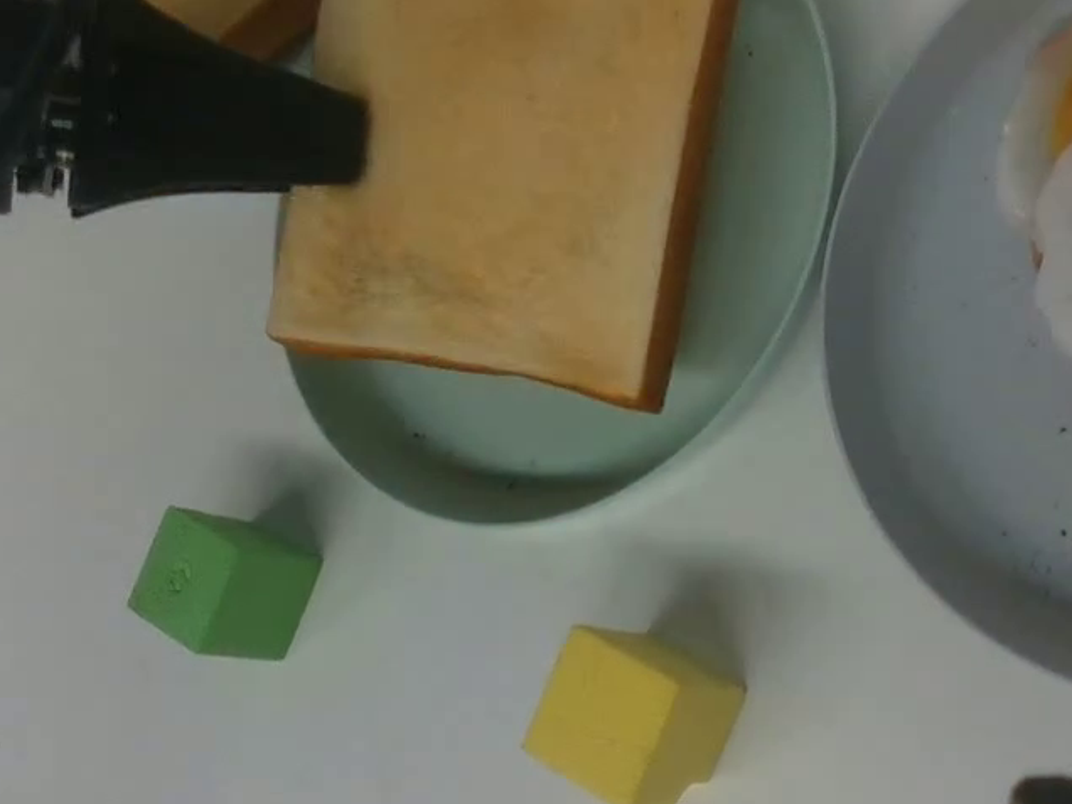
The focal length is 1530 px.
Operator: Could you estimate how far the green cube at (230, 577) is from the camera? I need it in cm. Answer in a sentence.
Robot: From the viewpoint of this photo, the green cube at (230, 577) is 44.5 centimeters away.
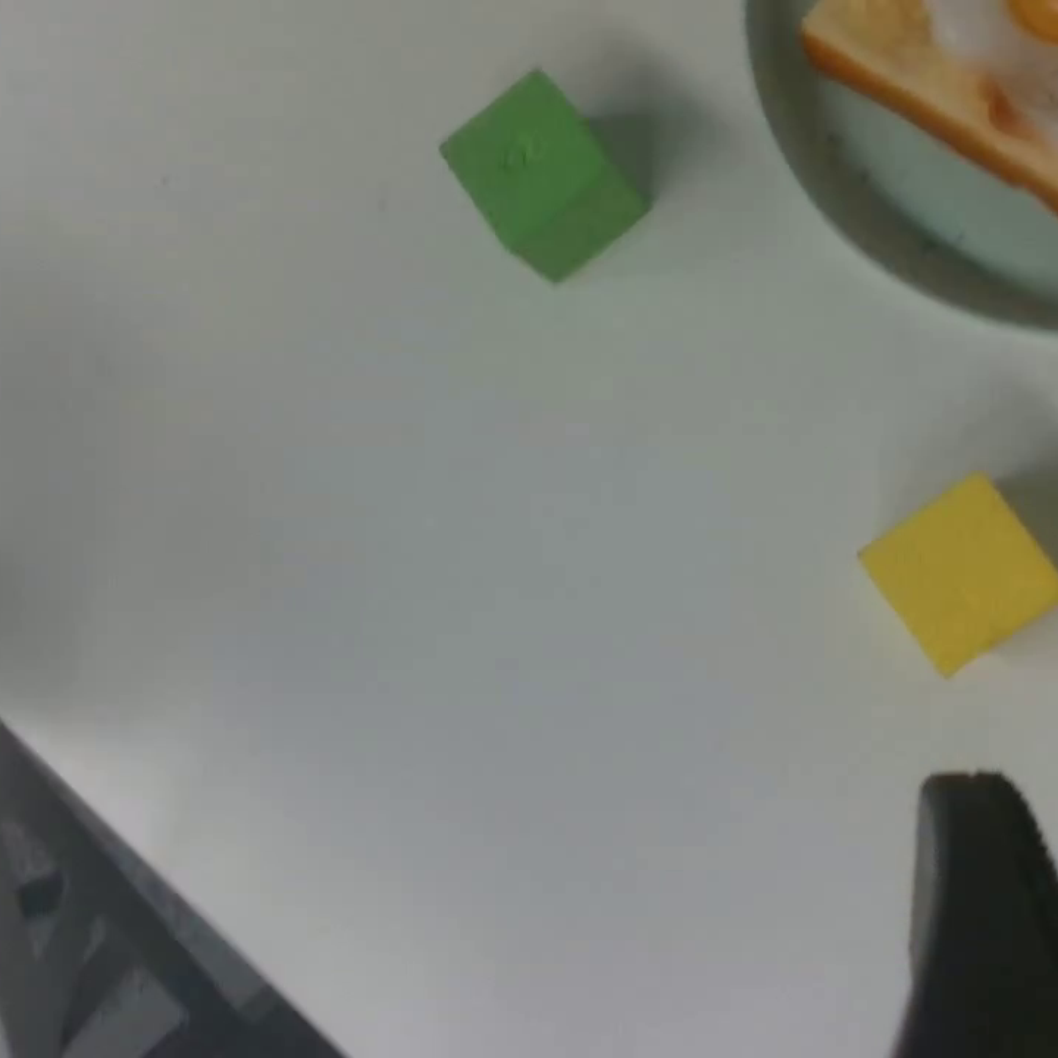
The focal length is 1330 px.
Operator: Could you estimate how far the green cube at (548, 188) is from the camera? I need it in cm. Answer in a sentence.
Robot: From the viewpoint of this photo, the green cube at (548, 188) is 33.9 centimeters away.
